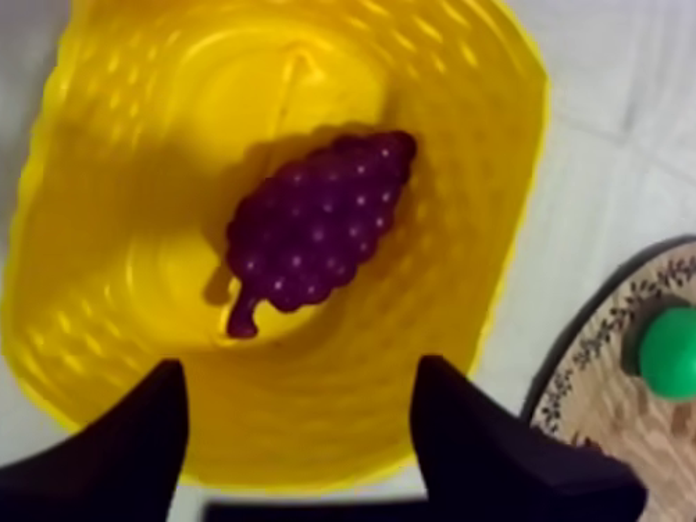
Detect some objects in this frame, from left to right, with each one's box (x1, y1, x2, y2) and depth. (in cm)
1. yellow plastic basket: [0, 0, 546, 491], 28.1 cm
2. purple toy grapes: [226, 130, 417, 339], 25.4 cm

